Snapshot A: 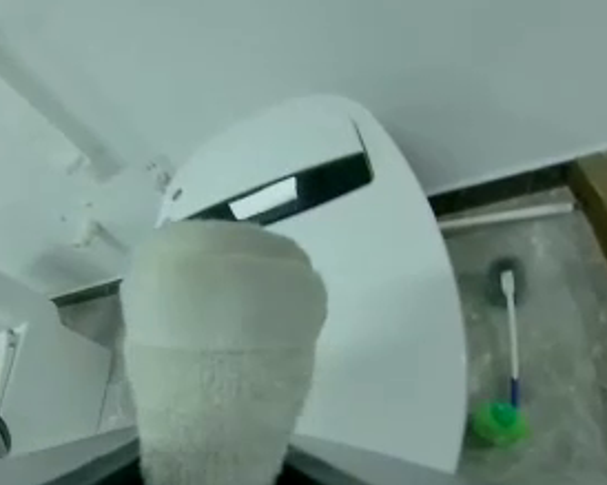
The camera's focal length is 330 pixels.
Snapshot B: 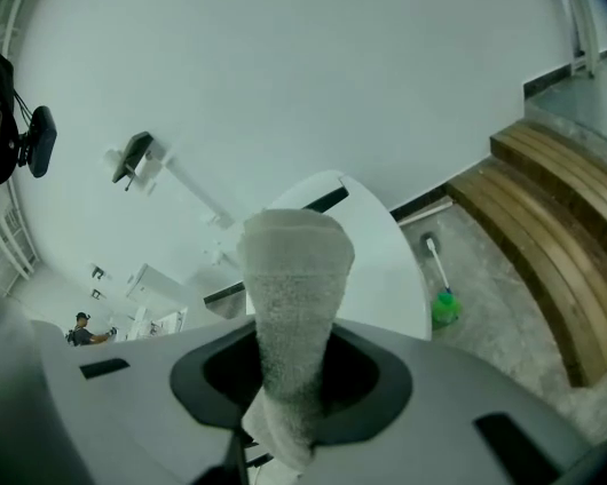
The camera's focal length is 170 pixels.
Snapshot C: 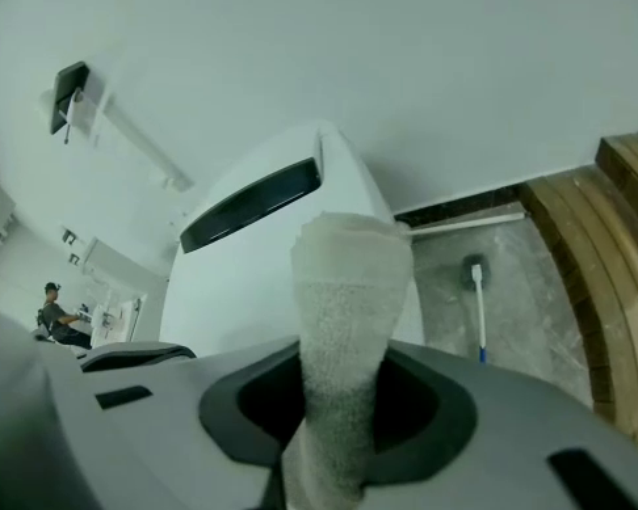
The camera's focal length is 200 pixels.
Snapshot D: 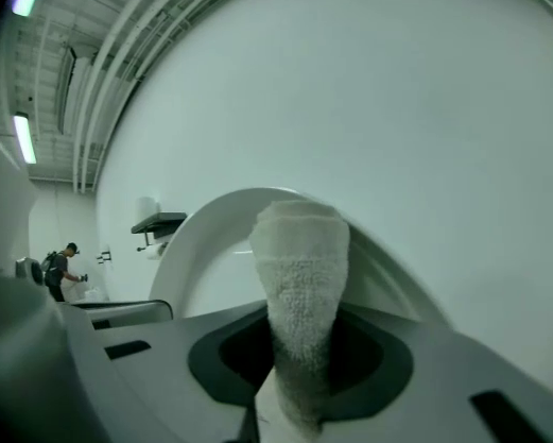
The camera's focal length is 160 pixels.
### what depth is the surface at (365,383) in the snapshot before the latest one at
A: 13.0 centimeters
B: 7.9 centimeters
B

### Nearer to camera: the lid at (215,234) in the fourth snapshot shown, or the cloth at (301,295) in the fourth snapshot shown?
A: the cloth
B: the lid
A

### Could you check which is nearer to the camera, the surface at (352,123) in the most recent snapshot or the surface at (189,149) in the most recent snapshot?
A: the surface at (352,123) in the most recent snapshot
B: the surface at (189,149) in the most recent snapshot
A

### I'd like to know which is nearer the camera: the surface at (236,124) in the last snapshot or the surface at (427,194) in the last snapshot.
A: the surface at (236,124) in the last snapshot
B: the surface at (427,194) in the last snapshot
B

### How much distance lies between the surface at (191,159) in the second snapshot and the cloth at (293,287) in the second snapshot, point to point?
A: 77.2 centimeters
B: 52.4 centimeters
A

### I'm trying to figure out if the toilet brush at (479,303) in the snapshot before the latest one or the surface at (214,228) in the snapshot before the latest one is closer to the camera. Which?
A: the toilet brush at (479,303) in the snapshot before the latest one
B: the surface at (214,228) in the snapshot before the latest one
B

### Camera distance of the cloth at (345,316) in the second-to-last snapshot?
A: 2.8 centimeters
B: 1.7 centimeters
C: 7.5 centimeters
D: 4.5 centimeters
C

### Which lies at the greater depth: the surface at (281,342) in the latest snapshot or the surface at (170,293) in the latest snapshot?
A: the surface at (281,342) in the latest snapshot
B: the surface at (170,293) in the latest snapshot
B

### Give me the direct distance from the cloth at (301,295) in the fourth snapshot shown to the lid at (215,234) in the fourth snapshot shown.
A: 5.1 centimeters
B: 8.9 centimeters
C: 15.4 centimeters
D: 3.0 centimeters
C

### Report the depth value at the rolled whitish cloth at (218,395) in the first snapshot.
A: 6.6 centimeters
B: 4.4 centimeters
A

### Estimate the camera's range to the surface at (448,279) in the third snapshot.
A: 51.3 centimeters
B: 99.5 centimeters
A

